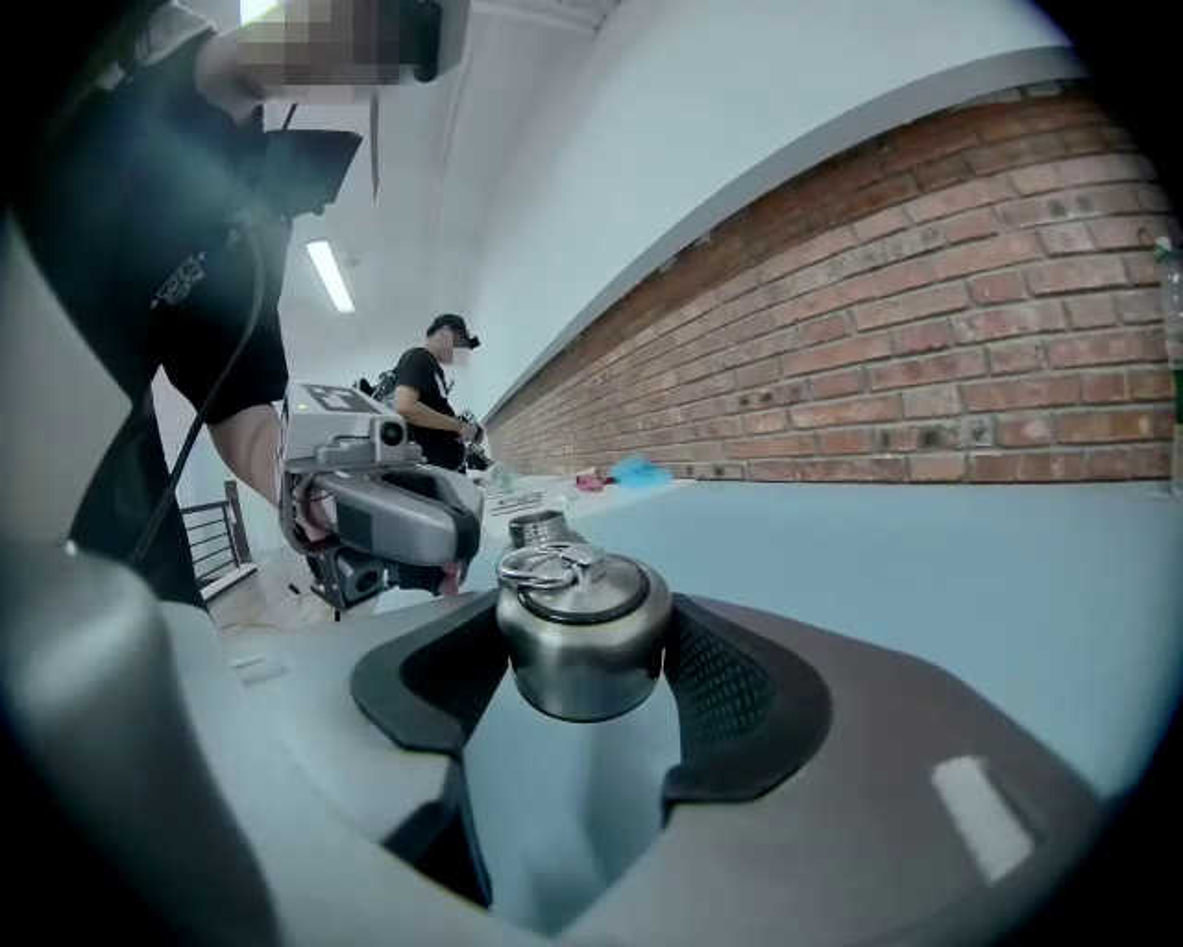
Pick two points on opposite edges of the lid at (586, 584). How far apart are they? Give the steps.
Actual span ≈ 4.5 cm
Edges: (499, 577), (648, 589)
Apparent span = √((648 − 499)² + (589 − 577)²) = 149 px
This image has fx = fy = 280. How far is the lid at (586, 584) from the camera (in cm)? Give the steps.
Depth = focal length × actual span / apparent span = 280 × 4.5 / 149 = 8.5 cm
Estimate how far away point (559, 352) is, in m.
1.414
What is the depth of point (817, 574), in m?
0.225
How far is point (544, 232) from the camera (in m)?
1.089
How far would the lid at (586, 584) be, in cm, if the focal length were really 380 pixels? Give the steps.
Depth = focal length × actual span / apparent span = 380 × 4.5 / 149 = 11.5 cm
